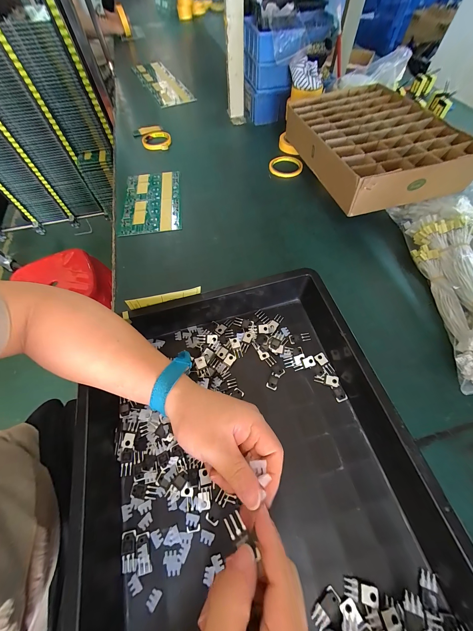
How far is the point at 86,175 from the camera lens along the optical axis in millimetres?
1065

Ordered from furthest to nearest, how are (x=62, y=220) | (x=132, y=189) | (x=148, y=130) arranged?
1. (x=62, y=220)
2. (x=148, y=130)
3. (x=132, y=189)

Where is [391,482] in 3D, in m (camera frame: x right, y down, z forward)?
(0.191, 0.206, 0.277)

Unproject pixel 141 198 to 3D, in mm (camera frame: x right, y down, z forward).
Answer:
(-250, -305, 585)

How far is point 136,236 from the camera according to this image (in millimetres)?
520

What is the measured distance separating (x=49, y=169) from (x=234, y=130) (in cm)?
94.7

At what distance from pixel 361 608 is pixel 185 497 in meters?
0.213

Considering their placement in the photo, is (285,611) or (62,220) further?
(62,220)

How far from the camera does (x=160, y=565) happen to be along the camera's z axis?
0.255 m

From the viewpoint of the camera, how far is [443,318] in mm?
379

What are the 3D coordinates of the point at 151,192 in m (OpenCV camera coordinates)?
(-0.225, -0.323, 0.587)

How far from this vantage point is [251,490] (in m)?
0.192

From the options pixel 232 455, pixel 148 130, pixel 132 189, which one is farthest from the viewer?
pixel 148 130

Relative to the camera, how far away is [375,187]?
0.400 metres

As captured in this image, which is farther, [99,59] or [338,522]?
[99,59]

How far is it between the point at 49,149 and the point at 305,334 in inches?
54.78

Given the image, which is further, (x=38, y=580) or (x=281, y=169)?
(x=281, y=169)

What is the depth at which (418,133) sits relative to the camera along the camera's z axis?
18.37 inches

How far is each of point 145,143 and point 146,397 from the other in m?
0.822

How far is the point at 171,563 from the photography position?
0.255 metres

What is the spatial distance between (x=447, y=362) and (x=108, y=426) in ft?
1.733

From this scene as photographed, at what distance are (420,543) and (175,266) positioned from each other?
1.860 feet

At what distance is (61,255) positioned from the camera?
0.901m
